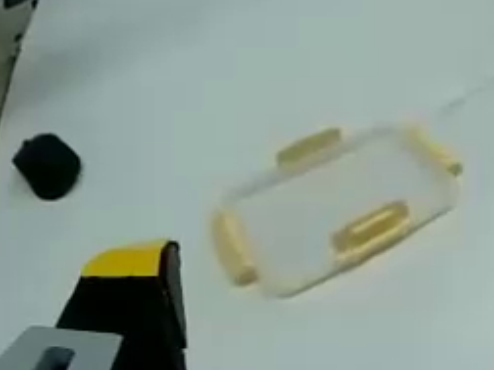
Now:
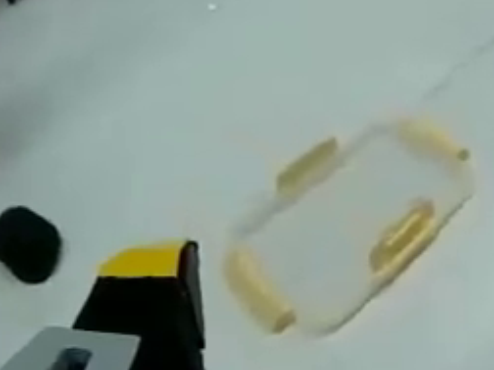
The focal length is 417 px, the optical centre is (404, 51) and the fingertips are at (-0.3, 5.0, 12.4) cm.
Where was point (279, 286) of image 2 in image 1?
[252, 249]
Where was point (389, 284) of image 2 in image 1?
[352, 268]
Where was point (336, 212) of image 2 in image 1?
[323, 195]
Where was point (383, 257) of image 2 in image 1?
[347, 242]
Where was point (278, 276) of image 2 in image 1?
[255, 241]
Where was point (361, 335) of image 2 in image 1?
[318, 306]
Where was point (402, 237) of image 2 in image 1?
[370, 229]
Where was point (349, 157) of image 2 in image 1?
[350, 150]
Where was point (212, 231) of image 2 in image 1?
[208, 194]
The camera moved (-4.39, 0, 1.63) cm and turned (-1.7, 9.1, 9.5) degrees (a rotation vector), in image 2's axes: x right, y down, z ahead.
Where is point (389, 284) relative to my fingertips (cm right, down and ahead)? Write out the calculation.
In image 1: (352, 268)
Lens distortion: large, but it mostly cancels out here
With the camera's turn undone = (352, 268) rotated by (1.7, -9.1, -9.5) degrees = (321, 269)
Shift in x = 321 − 389 = -68 px
Pixels from centre = 321 − 404 = -83 px
Depth = (focal length × move right − pixels from centre × move ahead) ÷ shift = (417 × (-4.39) − (-83) × 1.63) ÷ (-68) = (-1830.63 − (-135.29)) ÷ (-68) = -1695.34 ÷ (-68) = 24.9 cm
Right of the camera ≈ -1.0 cm
Down from the camera ≈ 15.7 cm
From the fingertips = (right, down, depth) − fingertips = (-1.0, 15.7, 24.9) − (-0.3, 5.0, 12.4) = (-0.7, 10.7, 12.5) cm
Is that point where the fingertips would close? no
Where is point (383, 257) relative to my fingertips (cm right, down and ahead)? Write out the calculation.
In image 1: (347, 242)
Lens distortion: large, but it mostly cancels out here
With the camera's turn undone = (347, 242) rotated by (1.7, -9.1, -9.5) degrees = (311, 245)
Shift in x = 311 − 383 = -72 px
Pixels from centre = 311 − 404 = -93 px
Depth = (focal length × move right − pixels from centre × move ahead) ÷ shift = (417 × (-4.39) − (-93) × 1.63) ÷ (-72) = (-1830.63 − (-151.59)) ÷ (-72) = -1679.04 ÷ (-72) = 23.3 cm
Right of the camera ≈ -1.3 cm
Down from the camera ≈ 12.6 cm
From the fingertips = (right, down, depth) − fingertips = (-1.3, 12.6, 23.3) − (-0.3, 5.0, 12.4) = (-1.0, 7.6, 10.9) cm
Is that point where the fingertips would close? no
